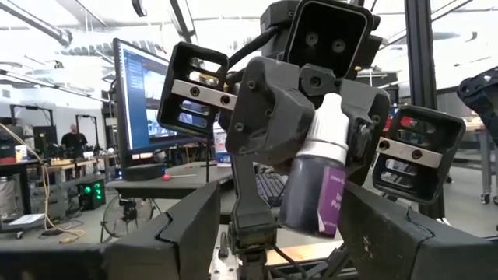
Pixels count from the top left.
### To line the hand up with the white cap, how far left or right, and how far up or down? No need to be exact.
2 cm right / 3 cm up

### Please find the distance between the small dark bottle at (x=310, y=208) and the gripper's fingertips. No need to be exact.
approximately 3 cm

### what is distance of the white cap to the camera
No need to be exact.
approximately 8 cm

